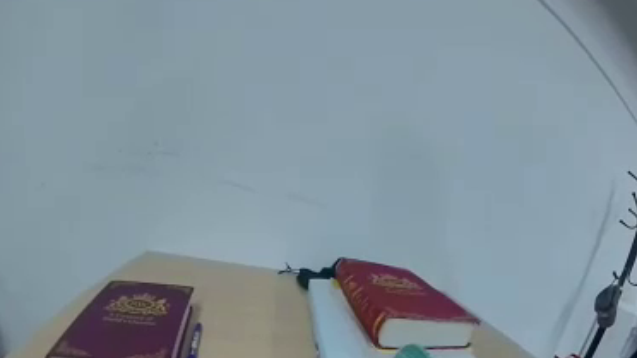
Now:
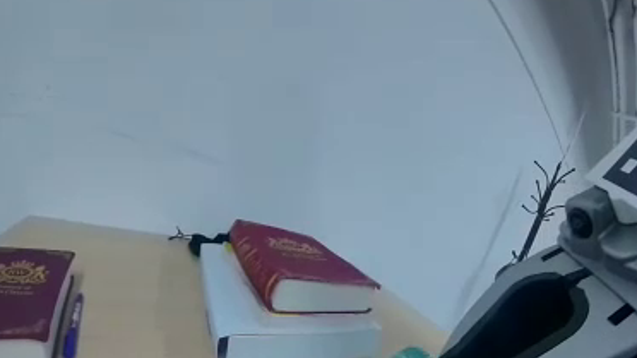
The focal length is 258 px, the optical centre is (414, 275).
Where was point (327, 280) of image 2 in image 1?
[430, 317]
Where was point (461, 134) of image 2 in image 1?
[548, 154]
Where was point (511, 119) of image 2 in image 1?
[597, 131]
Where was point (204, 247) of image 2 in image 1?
[312, 282]
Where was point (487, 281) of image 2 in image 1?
[586, 306]
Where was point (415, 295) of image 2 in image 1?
[510, 323]
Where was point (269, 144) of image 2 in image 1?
[365, 186]
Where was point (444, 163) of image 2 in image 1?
[534, 186]
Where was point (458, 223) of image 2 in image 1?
[553, 247]
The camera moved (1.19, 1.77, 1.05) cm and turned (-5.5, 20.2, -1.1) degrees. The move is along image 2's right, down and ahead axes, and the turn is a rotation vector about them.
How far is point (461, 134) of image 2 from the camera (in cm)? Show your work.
In image 1: (548, 154)
Lens distortion: too large to triangulate
Depth by eye ≈ 110.1 cm
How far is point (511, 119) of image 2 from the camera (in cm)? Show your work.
In image 1: (597, 131)
Lens distortion: too large to triangulate
Depth by eye ≈ 131.0 cm
